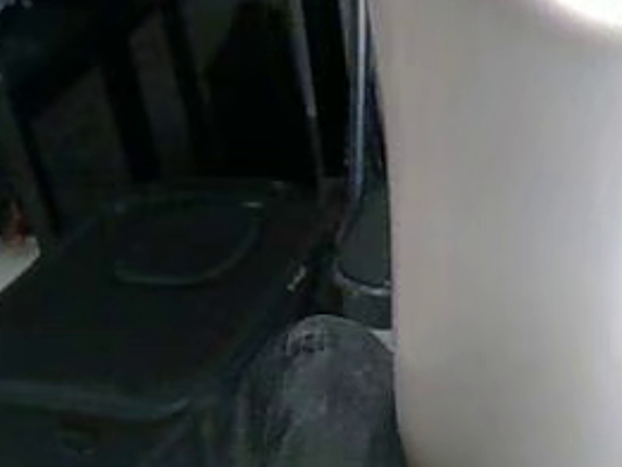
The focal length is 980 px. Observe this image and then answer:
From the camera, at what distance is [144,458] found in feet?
3.298

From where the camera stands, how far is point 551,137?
60 mm

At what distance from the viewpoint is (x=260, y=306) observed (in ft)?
3.515

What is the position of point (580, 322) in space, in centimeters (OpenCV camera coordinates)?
(1.9, 0.6, 6.5)

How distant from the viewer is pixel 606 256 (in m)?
0.064

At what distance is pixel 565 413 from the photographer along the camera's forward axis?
68 mm

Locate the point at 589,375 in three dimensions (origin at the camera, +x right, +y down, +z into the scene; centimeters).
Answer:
(2.0, 1.0, 6.7)

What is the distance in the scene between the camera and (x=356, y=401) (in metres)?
0.079

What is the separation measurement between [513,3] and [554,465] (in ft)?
0.111

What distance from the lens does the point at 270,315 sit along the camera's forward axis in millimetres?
1065

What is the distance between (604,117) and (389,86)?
0.047ft

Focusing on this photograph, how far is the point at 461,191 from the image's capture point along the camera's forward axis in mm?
64

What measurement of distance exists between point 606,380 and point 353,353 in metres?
0.025

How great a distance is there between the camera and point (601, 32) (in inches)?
2.27

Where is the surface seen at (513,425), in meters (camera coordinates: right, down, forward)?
(0.015, 0.014, 0.069)
